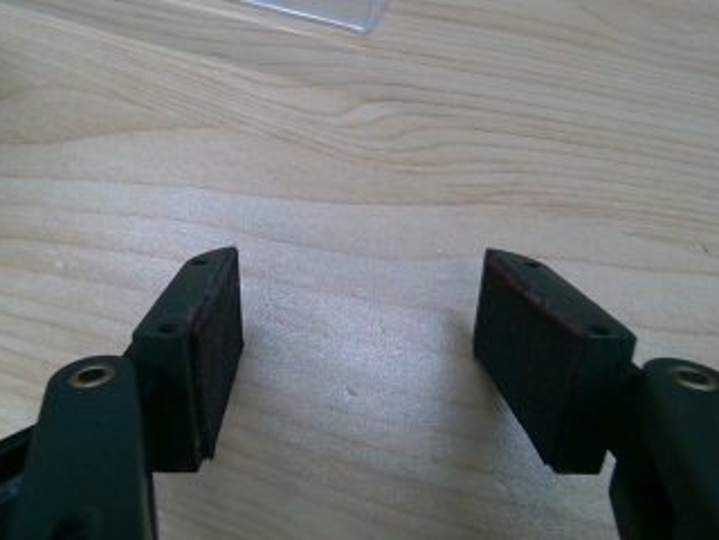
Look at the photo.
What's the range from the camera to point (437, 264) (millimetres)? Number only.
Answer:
126
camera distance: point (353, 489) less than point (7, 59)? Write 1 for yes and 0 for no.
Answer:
1
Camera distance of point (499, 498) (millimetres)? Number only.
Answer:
102
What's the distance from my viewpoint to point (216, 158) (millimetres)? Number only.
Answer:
137
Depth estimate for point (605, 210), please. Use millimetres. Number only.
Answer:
140
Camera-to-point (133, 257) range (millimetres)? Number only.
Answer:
119
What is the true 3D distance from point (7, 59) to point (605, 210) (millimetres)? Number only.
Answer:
190
